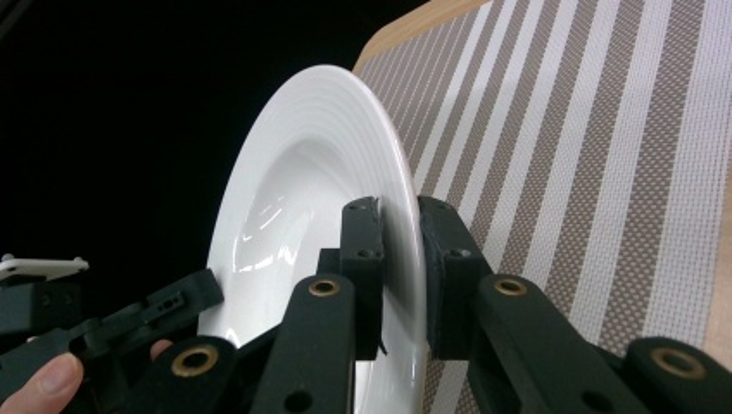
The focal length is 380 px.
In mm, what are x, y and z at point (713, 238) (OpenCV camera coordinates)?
(110, 10, 118)

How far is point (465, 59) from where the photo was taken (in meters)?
0.266

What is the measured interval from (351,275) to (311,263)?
0.122 m

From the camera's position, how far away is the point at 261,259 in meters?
0.227

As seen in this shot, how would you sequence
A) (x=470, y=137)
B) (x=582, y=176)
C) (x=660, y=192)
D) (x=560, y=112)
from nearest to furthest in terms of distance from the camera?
1. (x=660, y=192)
2. (x=582, y=176)
3. (x=560, y=112)
4. (x=470, y=137)

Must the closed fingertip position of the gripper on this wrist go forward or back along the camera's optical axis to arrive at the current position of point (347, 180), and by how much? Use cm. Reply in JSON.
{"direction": "forward", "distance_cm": 5.3}

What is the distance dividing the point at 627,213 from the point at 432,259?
4.08 inches

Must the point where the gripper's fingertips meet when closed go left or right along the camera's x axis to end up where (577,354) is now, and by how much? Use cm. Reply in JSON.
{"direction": "right", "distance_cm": 2.2}

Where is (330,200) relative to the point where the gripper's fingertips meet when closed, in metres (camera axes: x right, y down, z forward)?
(-0.026, -0.009, 0.074)

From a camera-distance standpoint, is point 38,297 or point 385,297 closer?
point 385,297

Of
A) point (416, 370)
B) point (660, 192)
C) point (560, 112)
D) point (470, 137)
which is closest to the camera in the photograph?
point (416, 370)

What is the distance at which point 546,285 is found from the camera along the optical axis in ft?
0.489

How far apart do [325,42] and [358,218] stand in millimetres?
1048

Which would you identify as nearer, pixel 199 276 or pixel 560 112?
pixel 560 112

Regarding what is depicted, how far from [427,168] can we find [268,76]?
33.60 inches

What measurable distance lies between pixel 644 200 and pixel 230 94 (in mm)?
955

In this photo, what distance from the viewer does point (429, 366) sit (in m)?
0.171

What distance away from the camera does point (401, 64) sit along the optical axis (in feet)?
1.102

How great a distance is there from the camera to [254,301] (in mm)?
224

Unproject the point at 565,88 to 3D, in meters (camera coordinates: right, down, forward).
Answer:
(0.101, -0.060, 0.189)

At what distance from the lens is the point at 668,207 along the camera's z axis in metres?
0.131

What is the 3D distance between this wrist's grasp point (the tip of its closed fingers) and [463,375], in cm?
8.4

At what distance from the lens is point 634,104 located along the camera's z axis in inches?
6.22

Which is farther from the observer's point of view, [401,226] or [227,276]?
[227,276]

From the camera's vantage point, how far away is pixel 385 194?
0.103m

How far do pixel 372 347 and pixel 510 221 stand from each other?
0.119 meters

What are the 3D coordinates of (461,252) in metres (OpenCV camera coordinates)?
(0.020, 0.009, 0.076)
